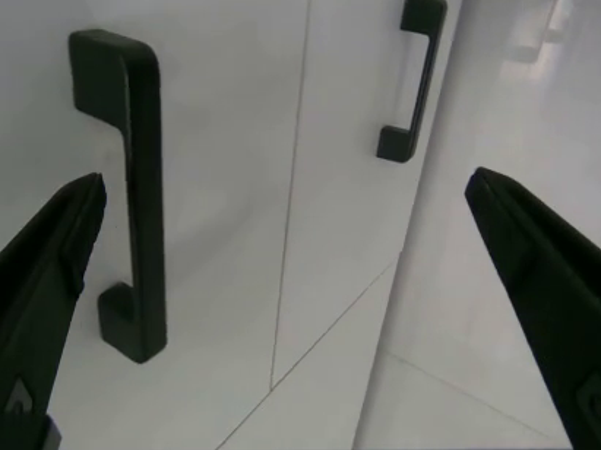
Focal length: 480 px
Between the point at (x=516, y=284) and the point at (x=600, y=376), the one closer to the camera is the point at (x=600, y=376).
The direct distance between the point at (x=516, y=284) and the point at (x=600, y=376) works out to 0.03 m.
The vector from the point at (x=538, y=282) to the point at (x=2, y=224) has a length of 0.16 m.
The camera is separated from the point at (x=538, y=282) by 0.10 m.
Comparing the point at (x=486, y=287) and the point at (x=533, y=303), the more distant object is the point at (x=486, y=287).
